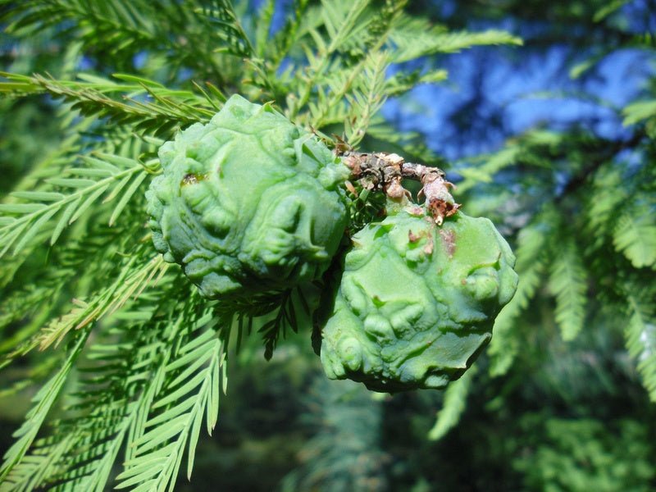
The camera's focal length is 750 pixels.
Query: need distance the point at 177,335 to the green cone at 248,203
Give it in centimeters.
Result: roughly 3.3cm
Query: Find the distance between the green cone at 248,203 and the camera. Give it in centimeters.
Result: roughly 9.2cm
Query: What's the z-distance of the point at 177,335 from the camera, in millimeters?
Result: roughly 115mm
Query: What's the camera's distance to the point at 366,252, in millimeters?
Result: roughly 98mm
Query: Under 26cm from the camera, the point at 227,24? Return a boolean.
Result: true
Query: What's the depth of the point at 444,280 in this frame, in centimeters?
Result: roughly 9.5cm
